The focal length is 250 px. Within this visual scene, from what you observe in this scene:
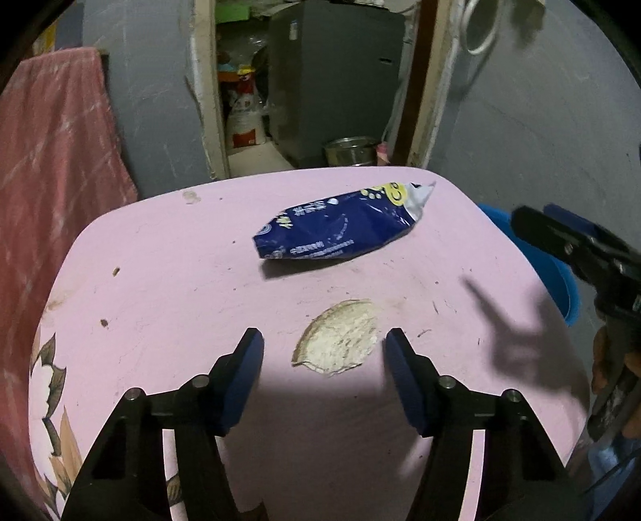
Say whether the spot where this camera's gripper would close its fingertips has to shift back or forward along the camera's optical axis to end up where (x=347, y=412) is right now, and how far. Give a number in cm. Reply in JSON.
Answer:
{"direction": "back", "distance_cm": 3.0}

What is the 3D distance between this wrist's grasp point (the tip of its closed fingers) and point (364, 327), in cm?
2.4

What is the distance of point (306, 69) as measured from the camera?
718 mm

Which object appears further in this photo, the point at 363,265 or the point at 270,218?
the point at 270,218

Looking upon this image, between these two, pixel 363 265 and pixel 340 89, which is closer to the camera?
pixel 363 265

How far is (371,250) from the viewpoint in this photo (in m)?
0.169

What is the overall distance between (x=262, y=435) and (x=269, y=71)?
1489 mm

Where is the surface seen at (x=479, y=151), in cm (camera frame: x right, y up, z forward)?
(55.7, 41.8, 66.1)

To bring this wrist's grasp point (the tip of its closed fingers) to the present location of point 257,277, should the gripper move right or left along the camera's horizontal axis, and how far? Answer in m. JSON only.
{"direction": "left", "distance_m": 0.039}

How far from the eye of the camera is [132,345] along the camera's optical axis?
11.0 centimetres

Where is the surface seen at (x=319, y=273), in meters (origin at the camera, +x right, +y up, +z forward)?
(-0.001, -0.002, 0.154)

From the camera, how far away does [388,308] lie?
140mm

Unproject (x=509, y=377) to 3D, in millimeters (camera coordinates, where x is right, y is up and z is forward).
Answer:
(117, -66, 108)

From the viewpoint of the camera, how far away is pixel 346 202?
6.28 inches

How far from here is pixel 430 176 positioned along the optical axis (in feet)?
0.834

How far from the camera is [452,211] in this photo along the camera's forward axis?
8.33 inches

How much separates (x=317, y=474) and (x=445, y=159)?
3.416 ft

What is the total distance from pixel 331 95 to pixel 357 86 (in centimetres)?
13.2

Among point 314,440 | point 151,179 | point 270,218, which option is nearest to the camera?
point 314,440

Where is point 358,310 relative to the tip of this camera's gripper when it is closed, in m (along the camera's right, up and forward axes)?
(0.022, 0.012, 0.008)

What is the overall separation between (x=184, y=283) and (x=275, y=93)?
4.241 feet

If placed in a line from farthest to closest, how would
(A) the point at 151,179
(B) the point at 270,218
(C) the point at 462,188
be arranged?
1. (C) the point at 462,188
2. (A) the point at 151,179
3. (B) the point at 270,218

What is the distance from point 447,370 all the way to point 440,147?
93.7 centimetres

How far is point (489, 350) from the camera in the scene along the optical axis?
121 mm

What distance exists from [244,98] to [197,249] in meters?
1.434

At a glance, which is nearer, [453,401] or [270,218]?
[453,401]

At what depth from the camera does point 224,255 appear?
0.522ft
